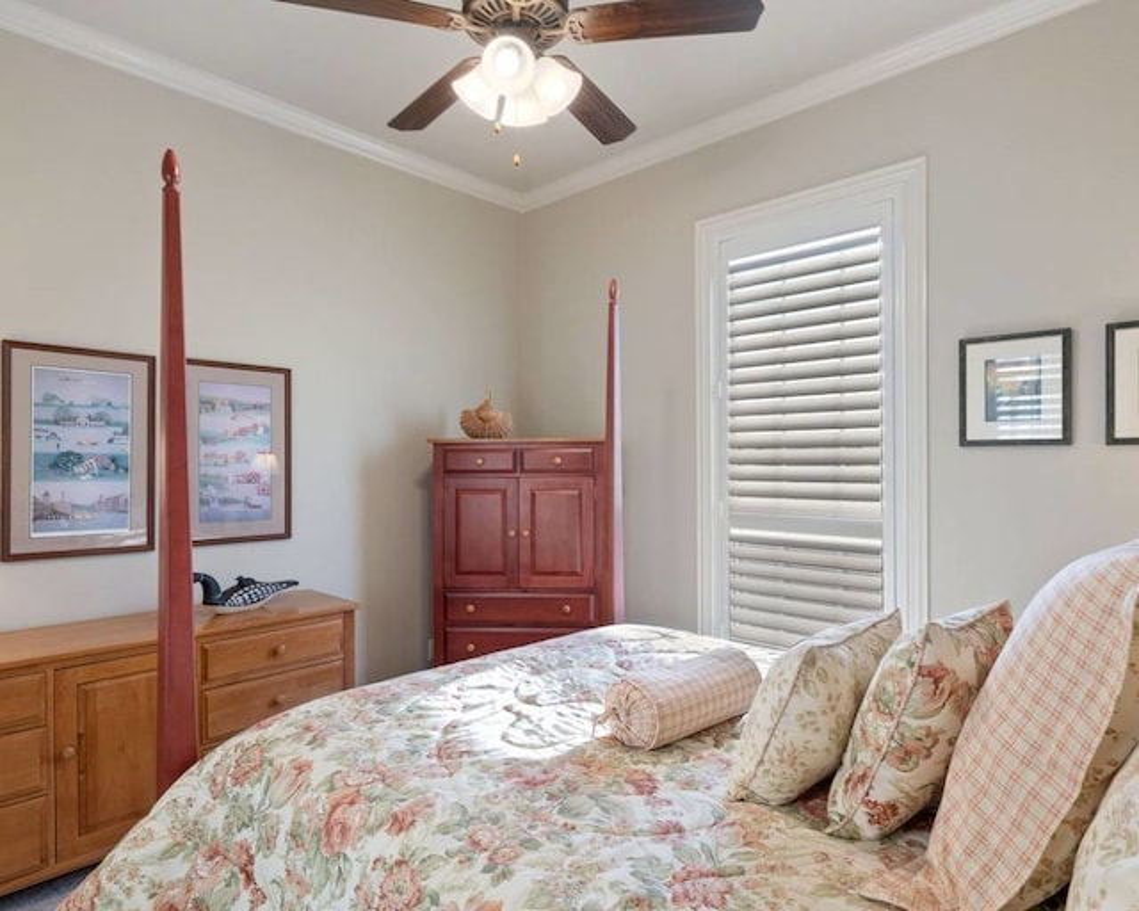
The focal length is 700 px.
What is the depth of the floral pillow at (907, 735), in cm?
108.2
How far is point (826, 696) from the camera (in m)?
1.200
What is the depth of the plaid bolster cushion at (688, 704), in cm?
150.8
